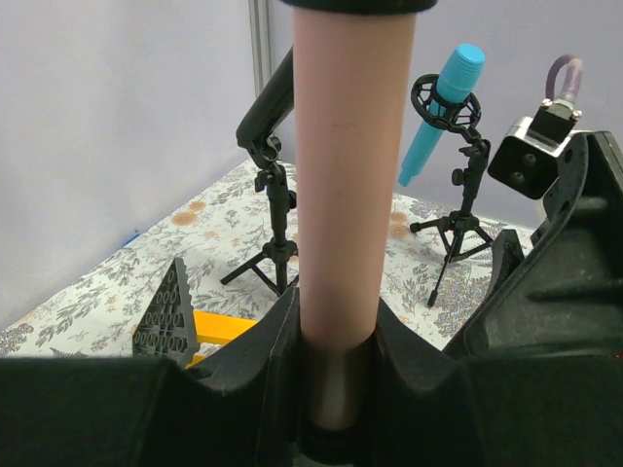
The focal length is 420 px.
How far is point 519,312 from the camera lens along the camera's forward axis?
0.516 feet

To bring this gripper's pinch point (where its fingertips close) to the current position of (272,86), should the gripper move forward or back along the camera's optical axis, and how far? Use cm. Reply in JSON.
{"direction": "forward", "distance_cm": 24.5}

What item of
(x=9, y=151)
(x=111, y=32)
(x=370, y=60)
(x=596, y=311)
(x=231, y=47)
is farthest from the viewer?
(x=231, y=47)

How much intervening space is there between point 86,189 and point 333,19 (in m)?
0.60

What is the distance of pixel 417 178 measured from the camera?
79.5cm

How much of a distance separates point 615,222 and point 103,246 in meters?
0.63

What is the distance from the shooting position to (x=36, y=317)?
1.787 feet

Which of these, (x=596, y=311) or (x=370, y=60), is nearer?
(x=370, y=60)

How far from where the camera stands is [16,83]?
0.47m

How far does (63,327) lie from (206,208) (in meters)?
0.29

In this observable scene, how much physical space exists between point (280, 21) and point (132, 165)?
0.39 m

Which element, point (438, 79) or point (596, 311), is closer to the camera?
point (596, 311)

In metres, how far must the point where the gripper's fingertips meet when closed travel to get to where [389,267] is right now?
0.48

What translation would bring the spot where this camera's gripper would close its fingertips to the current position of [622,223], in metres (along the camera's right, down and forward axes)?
(0.123, -0.025, 0.017)

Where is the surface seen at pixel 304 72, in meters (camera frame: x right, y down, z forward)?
(-0.001, -0.026, 0.067)

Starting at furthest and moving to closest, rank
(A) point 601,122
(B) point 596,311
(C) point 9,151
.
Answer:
(A) point 601,122 > (C) point 9,151 > (B) point 596,311

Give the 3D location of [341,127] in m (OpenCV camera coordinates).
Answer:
(0.005, -0.017, 0.069)

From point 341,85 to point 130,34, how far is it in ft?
1.98

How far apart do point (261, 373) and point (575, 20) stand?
27.96 inches

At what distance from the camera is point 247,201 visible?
0.76 metres

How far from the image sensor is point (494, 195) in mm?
744

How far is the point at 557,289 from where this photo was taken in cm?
16.0

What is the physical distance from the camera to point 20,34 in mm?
456

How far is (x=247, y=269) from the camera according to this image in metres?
0.61

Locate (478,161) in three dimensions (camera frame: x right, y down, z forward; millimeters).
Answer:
(206, -89, 501)

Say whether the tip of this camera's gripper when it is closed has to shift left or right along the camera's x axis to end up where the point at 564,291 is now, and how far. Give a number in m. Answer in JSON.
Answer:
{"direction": "right", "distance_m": 0.093}

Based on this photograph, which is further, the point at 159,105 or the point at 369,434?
the point at 159,105
